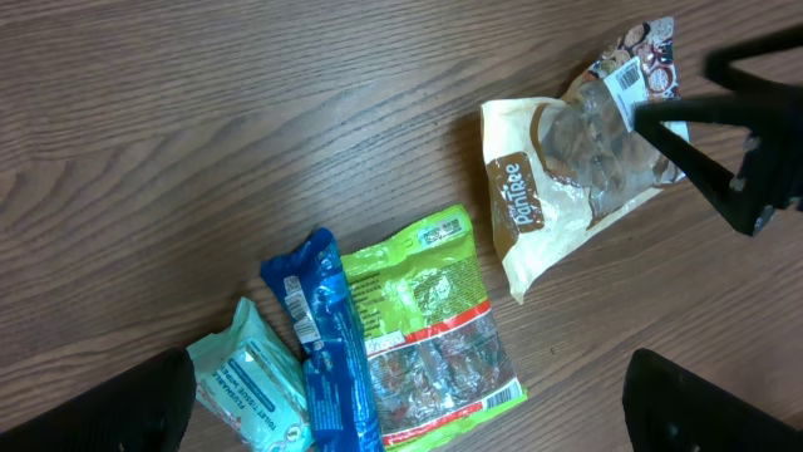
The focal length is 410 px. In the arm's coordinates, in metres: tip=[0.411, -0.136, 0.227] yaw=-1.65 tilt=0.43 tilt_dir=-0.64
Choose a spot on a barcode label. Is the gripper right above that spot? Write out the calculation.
Barcode label: at (442, 231)
Where the gripper would land: (334, 247)
Error right in the picture ≈ 0.088 m
Error up in the picture ≈ 0.009 m
Picture right, in the arm's axes = (cos(yaw), sin(yaw)) = (cos(-1.65), sin(-1.65)) = (-0.079, -0.997)
Picture up, in the arm's axes = (-sin(yaw), cos(yaw)) = (0.997, -0.079)
Move = error right × picture right + error up × picture up = 0.088 × (-0.079, -0.997) + 0.009 × (0.997, -0.079) = (0.002, -0.088) m
Goal = tip + move = (0.411, -0.136) + (0.002, -0.088) = (0.413, -0.224) m
Distance to move = √(0.002² + (-0.088)²) = 0.088 m
Lined up (within 0.02 m)? 0.088 ≥ 0.02, so no
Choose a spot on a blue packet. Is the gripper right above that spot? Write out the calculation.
Blue packet: at (303, 275)
Where the gripper would land: (334, 247)
Error right in the picture ≈ -0.022 m
Error up in the picture ≈ -0.018 m
Picture right, in the arm's axes = (cos(yaw), sin(yaw)) = (cos(-1.65), sin(-1.65)) = (-0.079, -0.997)
Picture up, in the arm's axes = (-sin(yaw), cos(yaw)) = (0.997, -0.079)
Move = error right × picture right + error up × picture up = -0.022 × (-0.079, -0.997) + (-0.018) × (0.997, -0.079) = (-0.016, 0.023) m
Goal = tip + move = (0.411, -0.136) + (-0.016, 0.023) = (0.395, -0.113) m
Distance to move = √((-0.016)² + 0.023²) = 0.028 m
Lined up (within 0.02 m)? 0.028 ≥ 0.02, so no
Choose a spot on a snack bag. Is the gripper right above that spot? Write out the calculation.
Snack bag: at (249, 389)
Where the gripper would land: (334, 247)
Error right in the picture ≈ -0.060 m
Error up in the picture ≈ -0.097 m
Picture right, in the arm's axes = (cos(yaw), sin(yaw)) = (cos(-1.65), sin(-1.65)) = (-0.079, -0.997)
Picture up, in the arm's axes = (-sin(yaw), cos(yaw)) = (0.997, -0.079)
Move = error right × picture right + error up × picture up = -0.060 × (-0.079, -0.997) + (-0.097) × (0.997, -0.079) = (-0.092, 0.067) m
Goal = tip + move = (0.411, -0.136) + (-0.092, 0.067) = (0.319, -0.069) m
Distance to move = √((-0.092)² + 0.067²) = 0.114 m
Lined up (within 0.02 m)? 0.114 ≥ 0.02, so no
